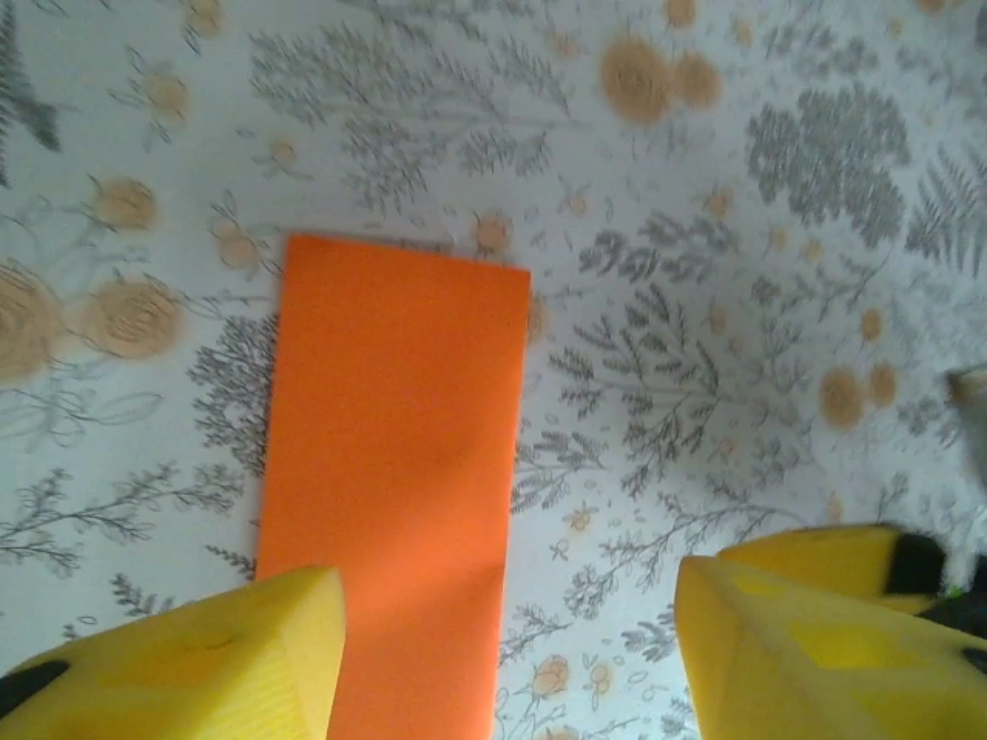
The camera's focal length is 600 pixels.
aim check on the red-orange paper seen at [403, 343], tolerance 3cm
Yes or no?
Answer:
No.
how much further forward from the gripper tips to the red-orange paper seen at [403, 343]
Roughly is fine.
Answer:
Approx. 0.15m.
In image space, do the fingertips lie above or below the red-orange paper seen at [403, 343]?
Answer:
Below.
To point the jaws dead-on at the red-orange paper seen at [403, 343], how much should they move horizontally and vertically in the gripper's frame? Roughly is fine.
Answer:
0.04m left, then 0.02m down.
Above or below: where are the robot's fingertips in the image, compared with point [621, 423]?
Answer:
Below.
